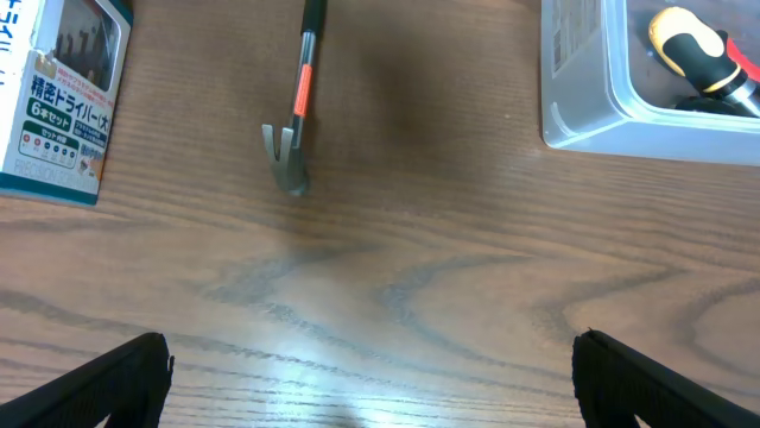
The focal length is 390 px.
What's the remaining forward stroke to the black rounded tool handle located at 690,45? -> Around 0.214 m to go.
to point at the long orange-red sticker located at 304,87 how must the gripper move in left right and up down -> Slide 0.048 m left and 0.038 m up.
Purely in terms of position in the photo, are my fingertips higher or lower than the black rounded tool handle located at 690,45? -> The fingertips are lower in the photo.
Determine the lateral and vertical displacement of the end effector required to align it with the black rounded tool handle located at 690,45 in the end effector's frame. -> You'd move 0.210 m right and 0.061 m up.
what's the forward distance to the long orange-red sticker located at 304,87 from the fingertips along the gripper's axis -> Around 0.177 m to go.
